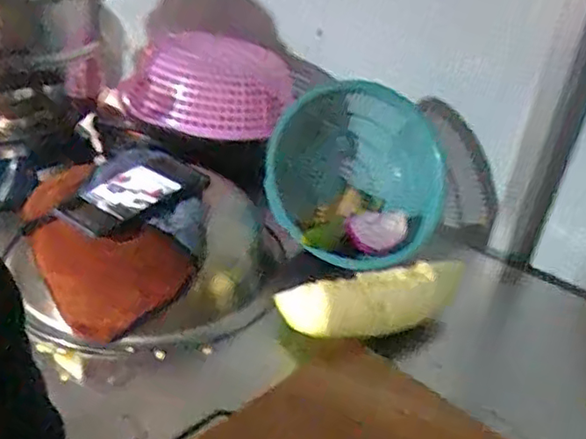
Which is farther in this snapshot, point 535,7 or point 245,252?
point 245,252

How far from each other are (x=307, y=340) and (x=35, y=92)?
547 millimetres

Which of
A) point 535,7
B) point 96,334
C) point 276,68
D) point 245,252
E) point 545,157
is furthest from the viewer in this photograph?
point 276,68

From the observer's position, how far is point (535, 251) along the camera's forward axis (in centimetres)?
100.6

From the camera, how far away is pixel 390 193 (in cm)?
98.5

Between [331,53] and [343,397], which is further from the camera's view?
[331,53]

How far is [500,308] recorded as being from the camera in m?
0.93

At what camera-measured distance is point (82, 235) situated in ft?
2.27

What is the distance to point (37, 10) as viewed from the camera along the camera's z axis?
860mm

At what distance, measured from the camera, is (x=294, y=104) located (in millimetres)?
1050

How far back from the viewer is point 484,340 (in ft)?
3.15

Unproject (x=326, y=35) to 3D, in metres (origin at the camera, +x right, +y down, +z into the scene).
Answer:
(0.061, -0.334, 1.095)

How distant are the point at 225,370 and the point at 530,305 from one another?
49.6cm

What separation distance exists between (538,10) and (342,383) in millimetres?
438

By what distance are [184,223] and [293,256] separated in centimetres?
18.0

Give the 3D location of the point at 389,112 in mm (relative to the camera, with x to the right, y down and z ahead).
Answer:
(143, -157, 889)

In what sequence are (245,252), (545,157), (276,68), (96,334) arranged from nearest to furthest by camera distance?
1. (96,334)
2. (245,252)
3. (545,157)
4. (276,68)

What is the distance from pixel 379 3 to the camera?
0.84 metres

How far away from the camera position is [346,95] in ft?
3.09

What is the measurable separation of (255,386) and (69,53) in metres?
0.56

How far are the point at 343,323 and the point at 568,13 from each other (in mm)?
408

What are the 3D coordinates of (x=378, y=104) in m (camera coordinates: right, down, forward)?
(0.127, -0.170, 0.893)

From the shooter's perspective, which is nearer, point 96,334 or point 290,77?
point 96,334
